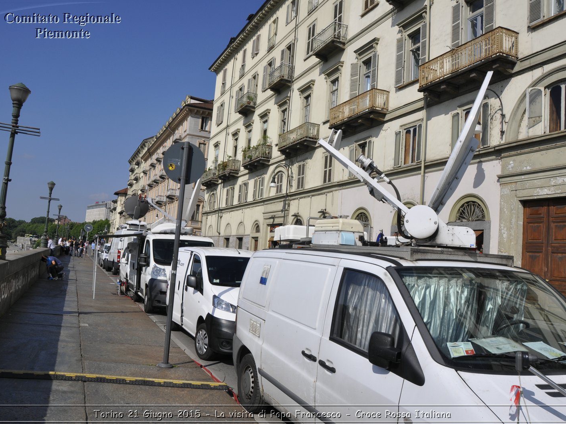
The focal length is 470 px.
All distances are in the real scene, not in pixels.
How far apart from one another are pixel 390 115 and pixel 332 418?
18.1 metres

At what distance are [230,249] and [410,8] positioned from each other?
14.9 meters

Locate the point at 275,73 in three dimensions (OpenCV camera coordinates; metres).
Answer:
(-0.52, -9.46, 32.31)

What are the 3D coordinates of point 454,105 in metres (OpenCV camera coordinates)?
(6.02, -3.74, 16.78)

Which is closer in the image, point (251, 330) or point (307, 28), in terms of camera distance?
point (251, 330)

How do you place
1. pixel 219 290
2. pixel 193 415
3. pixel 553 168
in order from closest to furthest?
pixel 193 415 < pixel 219 290 < pixel 553 168

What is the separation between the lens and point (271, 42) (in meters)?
35.0

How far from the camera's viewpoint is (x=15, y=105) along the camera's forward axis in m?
10.6

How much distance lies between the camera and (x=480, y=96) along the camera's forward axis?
7.81 metres

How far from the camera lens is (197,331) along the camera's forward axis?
8.06m

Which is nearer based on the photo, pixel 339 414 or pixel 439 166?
pixel 339 414

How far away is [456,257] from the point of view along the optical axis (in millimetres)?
4080

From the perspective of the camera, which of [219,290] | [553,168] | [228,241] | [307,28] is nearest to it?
[219,290]

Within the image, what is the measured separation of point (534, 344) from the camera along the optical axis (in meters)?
3.28

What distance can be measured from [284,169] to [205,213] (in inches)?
671

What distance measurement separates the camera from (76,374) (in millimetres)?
5678

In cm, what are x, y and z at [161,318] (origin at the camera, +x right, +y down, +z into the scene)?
(-301, 264, 1166)

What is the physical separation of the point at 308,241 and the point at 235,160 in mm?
31836

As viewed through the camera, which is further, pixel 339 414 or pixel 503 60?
pixel 503 60

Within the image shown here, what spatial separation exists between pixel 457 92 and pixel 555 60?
11.3ft

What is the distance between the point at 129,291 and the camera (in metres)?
16.1

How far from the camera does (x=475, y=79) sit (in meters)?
15.7

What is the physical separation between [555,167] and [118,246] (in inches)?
906
